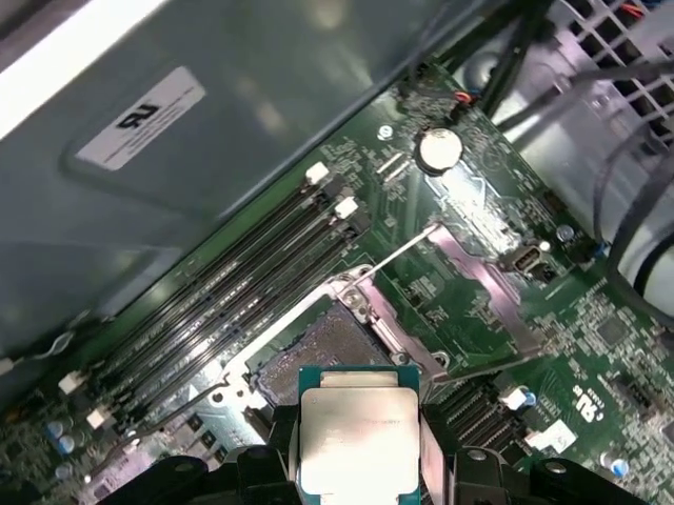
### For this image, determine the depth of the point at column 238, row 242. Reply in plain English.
Somewhere near 200 mm.

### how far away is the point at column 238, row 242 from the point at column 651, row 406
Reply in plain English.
Approximately 213 mm.

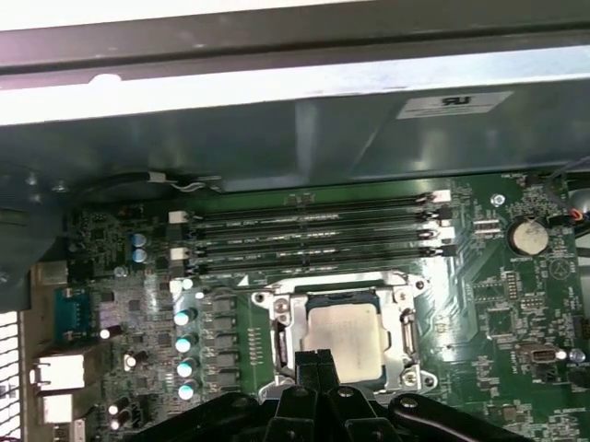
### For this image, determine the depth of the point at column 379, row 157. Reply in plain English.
Somewhere near 169 mm.

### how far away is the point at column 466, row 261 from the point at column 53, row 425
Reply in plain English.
Approximately 247 mm.

